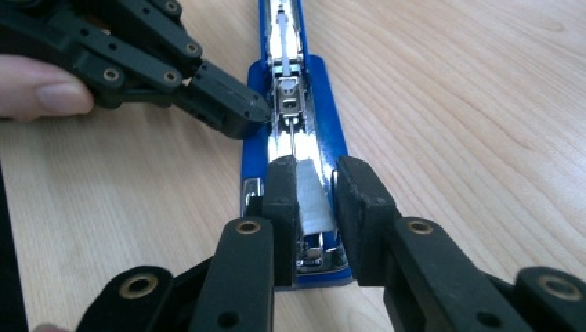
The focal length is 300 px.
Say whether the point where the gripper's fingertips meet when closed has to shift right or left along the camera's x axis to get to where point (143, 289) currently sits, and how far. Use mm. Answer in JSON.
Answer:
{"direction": "left", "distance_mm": 37}

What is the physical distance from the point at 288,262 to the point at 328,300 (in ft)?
0.246

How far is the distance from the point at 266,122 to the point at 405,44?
0.123 metres

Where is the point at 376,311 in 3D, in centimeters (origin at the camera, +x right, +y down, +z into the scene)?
(3.7, 6.4, 13.0)

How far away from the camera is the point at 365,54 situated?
0.202 metres

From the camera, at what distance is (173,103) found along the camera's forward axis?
135 millimetres

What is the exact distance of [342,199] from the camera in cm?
8.6

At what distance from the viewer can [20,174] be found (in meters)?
0.173

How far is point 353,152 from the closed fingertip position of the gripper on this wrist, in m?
0.063

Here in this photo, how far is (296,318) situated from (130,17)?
5.79 inches

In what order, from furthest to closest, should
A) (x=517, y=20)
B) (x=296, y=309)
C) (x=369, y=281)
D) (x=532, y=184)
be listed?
(x=517, y=20)
(x=532, y=184)
(x=296, y=309)
(x=369, y=281)

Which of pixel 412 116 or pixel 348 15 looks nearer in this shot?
pixel 412 116

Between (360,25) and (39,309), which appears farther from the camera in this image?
(360,25)

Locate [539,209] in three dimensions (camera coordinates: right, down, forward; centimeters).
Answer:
(12.2, 2.2, 14.7)

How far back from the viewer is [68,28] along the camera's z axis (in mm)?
108

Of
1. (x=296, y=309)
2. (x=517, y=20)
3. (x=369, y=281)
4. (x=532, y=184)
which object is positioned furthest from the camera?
(x=517, y=20)

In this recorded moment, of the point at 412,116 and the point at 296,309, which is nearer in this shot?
the point at 296,309

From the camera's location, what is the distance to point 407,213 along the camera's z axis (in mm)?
150

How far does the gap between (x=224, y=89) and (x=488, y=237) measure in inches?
5.59

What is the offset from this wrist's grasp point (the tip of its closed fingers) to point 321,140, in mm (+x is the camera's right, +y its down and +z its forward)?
(6, -20, 43)

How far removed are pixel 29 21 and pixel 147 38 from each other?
0.041 m

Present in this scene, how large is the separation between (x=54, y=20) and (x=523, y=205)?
0.216 meters

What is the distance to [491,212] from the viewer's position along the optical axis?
148mm

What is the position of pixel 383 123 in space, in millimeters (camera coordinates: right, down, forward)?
(53, -24, 175)

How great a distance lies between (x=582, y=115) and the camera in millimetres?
171

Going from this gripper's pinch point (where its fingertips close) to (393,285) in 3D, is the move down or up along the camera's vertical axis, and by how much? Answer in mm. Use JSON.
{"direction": "down", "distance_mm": 20}

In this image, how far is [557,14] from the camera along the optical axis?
0.210m
